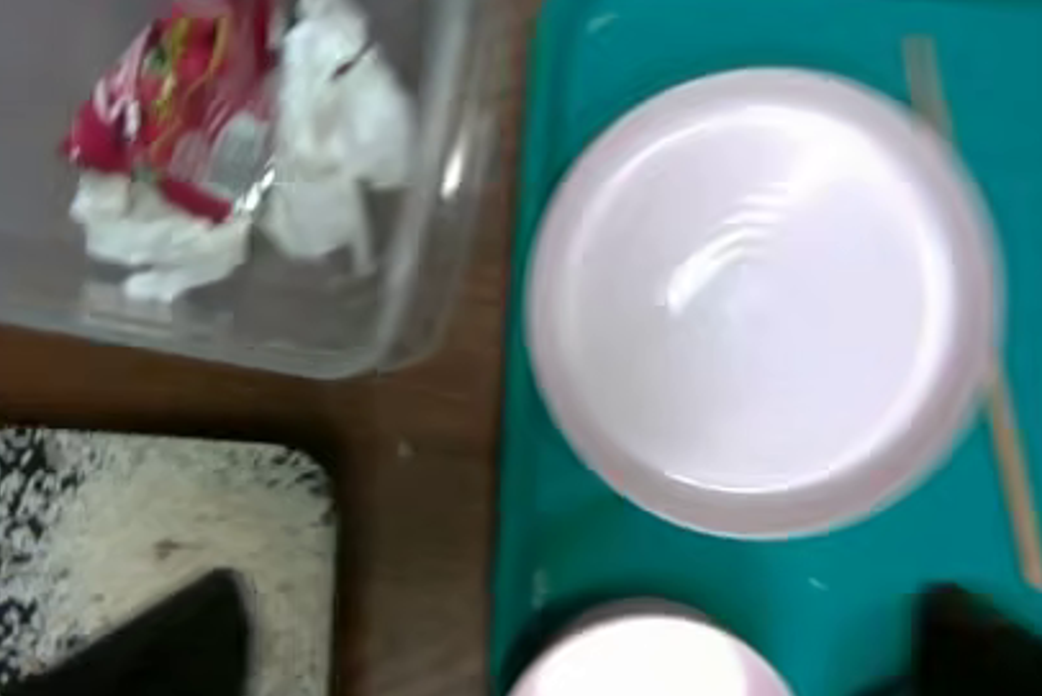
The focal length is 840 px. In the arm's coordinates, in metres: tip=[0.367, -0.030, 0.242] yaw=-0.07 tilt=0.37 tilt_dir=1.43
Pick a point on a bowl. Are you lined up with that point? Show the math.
Bowl: pixel (768, 281)
Where the gripper would land: (565, 350)
Gap right in the picture ≈ 0.084 m
Gap up in the picture ≈ 0.028 m
Picture right, in the arm's axes = (cos(yaw), sin(yaw)) = (cos(-0.07), sin(-0.07)) = (0.998, -0.070)
Picture up, in the arm's axes = (-sin(yaw), cos(yaw)) = (0.070, 0.998)
Move = gap right · picture right + gap up · picture up = 0.084 · (0.998, -0.070) + 0.028 · (0.070, 0.998) = (0.086, 0.022) m
Target = tip + move = (0.367, -0.030) + (0.086, 0.022) = (0.453, -0.008) m
Length of the move = √(0.086² + 0.022²) = 0.089 m
Lined up (within 0.02 m)? 0.089 ≥ 0.02, so no
